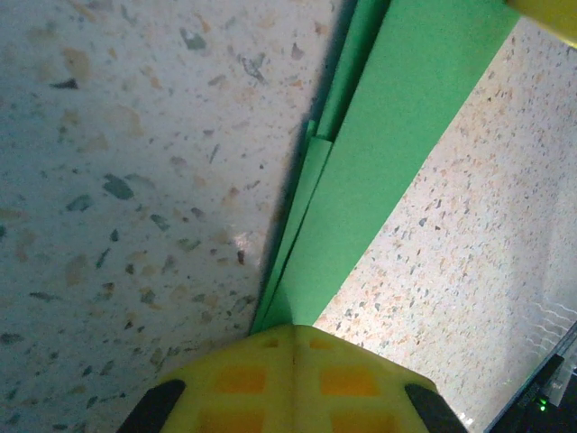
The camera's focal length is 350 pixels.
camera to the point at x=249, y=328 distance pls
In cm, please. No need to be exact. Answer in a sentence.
In this image, the depth of the point at x=249, y=328 is roughly 8 cm.
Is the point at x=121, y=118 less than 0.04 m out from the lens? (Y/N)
N
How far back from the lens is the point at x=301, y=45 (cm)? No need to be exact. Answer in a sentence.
From where the picture was taken, the point at x=301, y=45 is about 7 cm away.
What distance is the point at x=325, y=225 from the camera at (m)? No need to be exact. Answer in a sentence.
Seen from the camera, the point at x=325, y=225 lies at a depth of 0.09 m.
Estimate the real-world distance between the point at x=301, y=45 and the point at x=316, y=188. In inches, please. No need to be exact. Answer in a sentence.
The vector from the point at x=301, y=45 to the point at x=316, y=188 has a length of 1 in.
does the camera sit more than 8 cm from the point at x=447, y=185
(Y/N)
Y
